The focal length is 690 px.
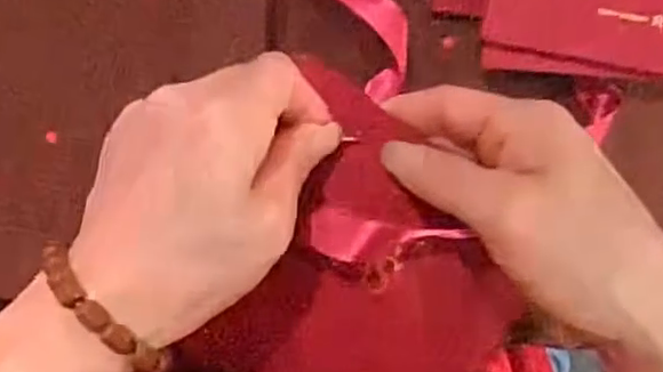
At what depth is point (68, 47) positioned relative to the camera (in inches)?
13.10

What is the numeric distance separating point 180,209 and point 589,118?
0.20m

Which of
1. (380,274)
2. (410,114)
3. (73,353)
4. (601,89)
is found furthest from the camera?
(601,89)

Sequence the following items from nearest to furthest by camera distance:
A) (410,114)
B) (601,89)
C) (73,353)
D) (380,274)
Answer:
(73,353) < (410,114) < (380,274) < (601,89)

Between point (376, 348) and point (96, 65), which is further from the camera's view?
point (96, 65)

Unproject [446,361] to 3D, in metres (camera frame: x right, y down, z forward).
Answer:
(0.047, 0.072, 0.290)

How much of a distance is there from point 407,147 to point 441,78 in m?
0.07

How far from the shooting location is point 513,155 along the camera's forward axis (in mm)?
237

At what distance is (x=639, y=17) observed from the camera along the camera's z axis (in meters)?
0.30

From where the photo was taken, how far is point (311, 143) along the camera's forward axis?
253 mm

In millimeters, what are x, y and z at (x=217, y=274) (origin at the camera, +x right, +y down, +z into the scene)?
(-35, 27, 211)

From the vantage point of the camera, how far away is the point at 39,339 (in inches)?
8.01

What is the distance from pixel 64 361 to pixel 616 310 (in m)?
0.17

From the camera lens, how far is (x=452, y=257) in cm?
28.9

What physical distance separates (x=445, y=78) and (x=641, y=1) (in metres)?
0.09

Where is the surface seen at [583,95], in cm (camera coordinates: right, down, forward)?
(11.4, -4.1, 32.1)

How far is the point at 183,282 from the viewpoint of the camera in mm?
208

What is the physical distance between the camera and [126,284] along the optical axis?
205 millimetres

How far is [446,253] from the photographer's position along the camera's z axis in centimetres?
28.9

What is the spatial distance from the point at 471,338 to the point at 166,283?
0.14 m

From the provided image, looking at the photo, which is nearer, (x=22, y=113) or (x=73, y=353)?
(x=73, y=353)

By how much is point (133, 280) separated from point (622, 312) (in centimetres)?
15.1

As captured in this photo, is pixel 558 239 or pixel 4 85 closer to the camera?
pixel 558 239
